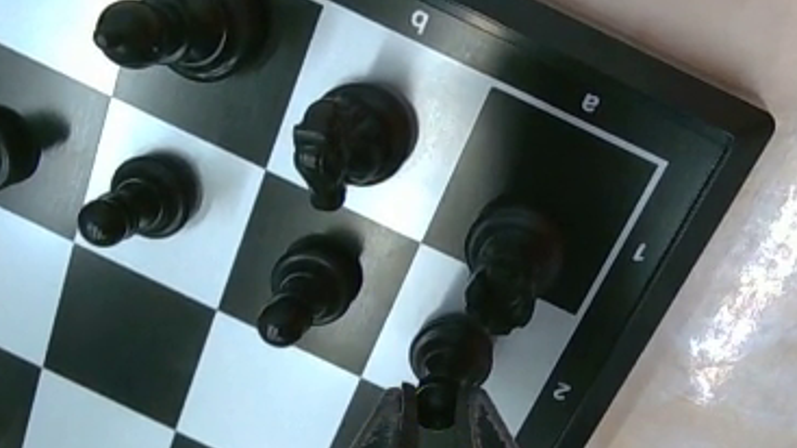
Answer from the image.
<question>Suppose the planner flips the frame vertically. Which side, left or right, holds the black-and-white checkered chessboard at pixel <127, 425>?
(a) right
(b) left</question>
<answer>b</answer>
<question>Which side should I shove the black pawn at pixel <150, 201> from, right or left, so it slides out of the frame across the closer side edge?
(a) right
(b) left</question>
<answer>a</answer>
